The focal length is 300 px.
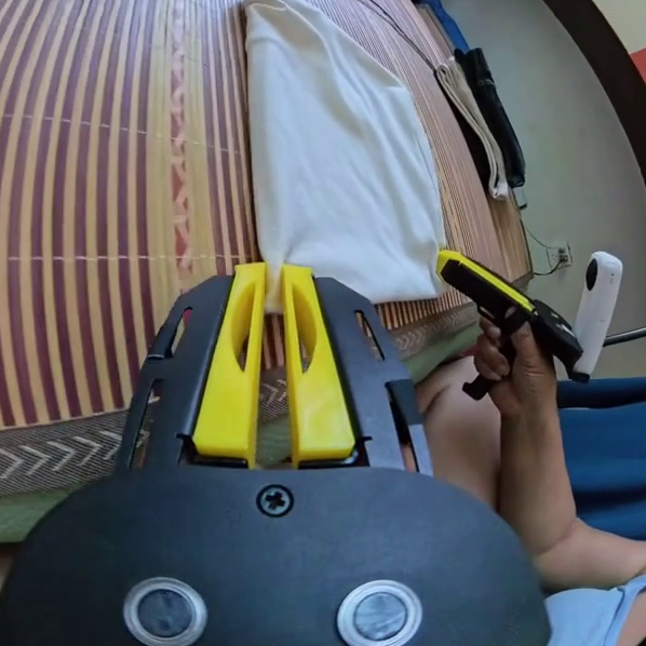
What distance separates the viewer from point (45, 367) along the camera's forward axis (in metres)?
0.174

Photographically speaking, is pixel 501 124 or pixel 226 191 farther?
pixel 501 124

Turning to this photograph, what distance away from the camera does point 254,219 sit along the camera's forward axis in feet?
1.120

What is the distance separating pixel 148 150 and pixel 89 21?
190 millimetres

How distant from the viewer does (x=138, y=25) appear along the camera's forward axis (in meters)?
0.198

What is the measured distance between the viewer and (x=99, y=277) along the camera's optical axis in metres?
0.210

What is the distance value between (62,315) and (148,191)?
14.6 centimetres

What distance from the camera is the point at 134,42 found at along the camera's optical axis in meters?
0.201

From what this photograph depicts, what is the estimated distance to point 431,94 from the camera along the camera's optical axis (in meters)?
0.998

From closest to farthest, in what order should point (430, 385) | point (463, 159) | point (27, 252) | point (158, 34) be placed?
point (27, 252) → point (158, 34) → point (430, 385) → point (463, 159)

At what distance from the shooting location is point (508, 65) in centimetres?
184.1

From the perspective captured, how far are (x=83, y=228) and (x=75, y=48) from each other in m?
0.209

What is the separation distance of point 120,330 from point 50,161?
0.168 m

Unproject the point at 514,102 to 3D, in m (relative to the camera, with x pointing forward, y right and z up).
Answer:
(1.953, 1.810, 1.792)

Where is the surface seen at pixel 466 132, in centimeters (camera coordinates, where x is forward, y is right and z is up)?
(122.3, 74.3, 87.6)

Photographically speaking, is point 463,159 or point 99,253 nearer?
point 99,253

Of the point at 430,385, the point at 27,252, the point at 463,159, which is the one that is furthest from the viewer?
the point at 463,159

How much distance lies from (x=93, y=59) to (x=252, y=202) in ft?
0.830

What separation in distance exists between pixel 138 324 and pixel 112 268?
0.181 ft

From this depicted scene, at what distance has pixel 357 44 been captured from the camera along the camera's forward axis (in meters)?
0.499

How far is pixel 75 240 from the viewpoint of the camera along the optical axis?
19.4 cm

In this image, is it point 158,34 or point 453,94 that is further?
point 453,94

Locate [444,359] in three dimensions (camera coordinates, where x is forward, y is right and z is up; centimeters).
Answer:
(78.7, 32.1, -10.2)
